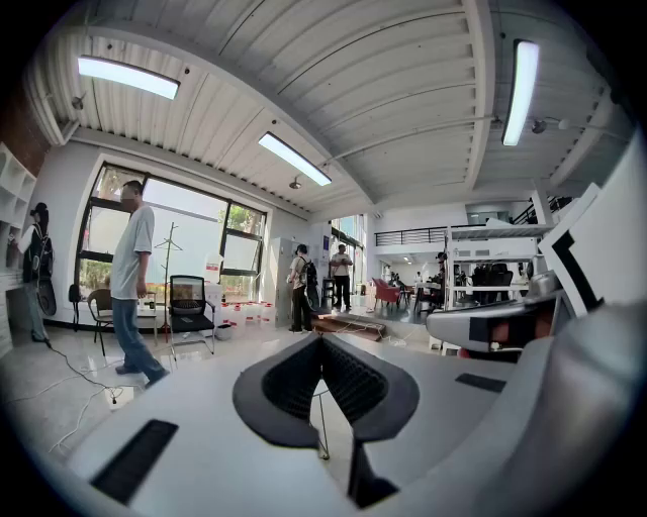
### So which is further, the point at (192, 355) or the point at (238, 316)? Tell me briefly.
My answer is the point at (238, 316).

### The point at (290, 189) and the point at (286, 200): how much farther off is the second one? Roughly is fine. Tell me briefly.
Depth difference is 0.5 m.

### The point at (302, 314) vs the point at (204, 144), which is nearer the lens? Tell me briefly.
The point at (204, 144) sits closer.

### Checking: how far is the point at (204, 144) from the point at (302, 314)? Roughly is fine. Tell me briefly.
They're about 3.3 m apart.

